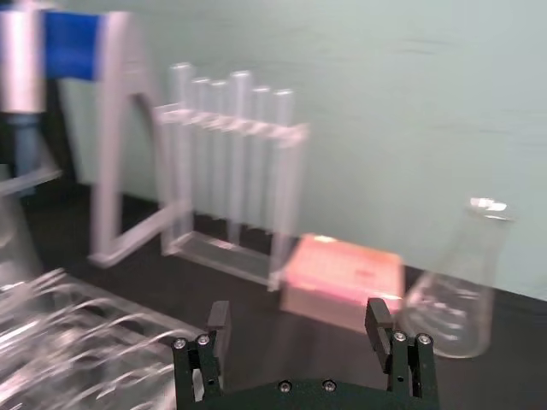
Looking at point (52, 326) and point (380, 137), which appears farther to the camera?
point (380, 137)

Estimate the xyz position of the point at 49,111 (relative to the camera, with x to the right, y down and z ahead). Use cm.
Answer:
(-58.6, -24.8, 87.6)

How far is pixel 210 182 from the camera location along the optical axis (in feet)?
2.861

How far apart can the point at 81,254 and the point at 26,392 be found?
0.609 ft

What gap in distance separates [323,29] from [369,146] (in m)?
0.249

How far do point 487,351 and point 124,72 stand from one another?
0.480m

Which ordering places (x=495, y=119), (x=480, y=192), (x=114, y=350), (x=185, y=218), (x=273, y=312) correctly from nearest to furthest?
(x=114, y=350), (x=273, y=312), (x=185, y=218), (x=495, y=119), (x=480, y=192)

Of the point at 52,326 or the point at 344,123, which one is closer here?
the point at 52,326

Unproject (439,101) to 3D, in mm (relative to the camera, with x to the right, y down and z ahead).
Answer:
(313, -196, 628)

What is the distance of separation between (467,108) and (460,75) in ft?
0.200

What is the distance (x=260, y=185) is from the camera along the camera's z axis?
2.737ft

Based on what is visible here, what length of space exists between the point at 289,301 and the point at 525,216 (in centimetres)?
58.2

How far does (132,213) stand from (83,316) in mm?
215

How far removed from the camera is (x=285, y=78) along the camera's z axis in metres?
0.711

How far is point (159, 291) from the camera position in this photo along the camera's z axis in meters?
0.379

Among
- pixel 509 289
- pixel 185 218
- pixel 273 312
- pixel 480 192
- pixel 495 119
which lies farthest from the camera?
pixel 509 289

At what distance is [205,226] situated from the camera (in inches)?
20.26

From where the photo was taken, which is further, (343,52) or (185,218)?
(343,52)

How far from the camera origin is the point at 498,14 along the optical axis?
1.796 ft

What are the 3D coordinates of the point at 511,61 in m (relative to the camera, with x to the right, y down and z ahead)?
(0.406, -0.245, 0.567)

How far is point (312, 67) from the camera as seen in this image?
682mm

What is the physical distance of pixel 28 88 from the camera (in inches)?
14.77

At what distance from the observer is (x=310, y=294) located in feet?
1.152
